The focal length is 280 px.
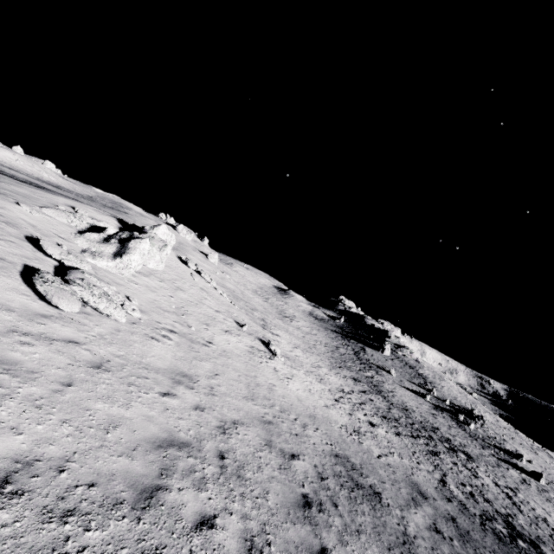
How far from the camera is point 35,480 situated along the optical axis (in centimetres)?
402

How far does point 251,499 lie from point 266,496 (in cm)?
66

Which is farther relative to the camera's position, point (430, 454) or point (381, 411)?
point (381, 411)

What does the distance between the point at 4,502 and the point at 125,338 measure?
6784mm

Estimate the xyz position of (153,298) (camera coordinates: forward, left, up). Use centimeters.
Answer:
(1631, 726, -125)

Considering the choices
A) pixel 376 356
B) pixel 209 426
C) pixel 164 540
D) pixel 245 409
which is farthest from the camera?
pixel 376 356

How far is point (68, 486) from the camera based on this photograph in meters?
4.23

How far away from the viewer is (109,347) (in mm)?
8836

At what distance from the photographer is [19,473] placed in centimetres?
399

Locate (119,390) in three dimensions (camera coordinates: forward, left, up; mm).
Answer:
(7168, 4088, -2946)

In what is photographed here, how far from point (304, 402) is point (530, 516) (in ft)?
58.9

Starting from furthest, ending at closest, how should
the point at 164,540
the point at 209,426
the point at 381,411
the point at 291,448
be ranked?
the point at 381,411
the point at 291,448
the point at 209,426
the point at 164,540

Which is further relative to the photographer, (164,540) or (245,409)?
(245,409)

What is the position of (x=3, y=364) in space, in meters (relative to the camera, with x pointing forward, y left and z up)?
(5.55, 5.47, -1.76)

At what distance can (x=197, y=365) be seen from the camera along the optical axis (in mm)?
12297

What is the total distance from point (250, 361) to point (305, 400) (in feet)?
14.6

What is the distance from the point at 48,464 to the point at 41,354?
123 inches

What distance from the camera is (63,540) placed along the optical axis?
354cm

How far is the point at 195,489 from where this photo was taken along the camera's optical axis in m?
5.69

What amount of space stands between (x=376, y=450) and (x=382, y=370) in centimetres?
4456

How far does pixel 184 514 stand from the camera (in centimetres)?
496

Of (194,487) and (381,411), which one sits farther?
(381,411)

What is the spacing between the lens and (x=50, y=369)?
20.6 feet
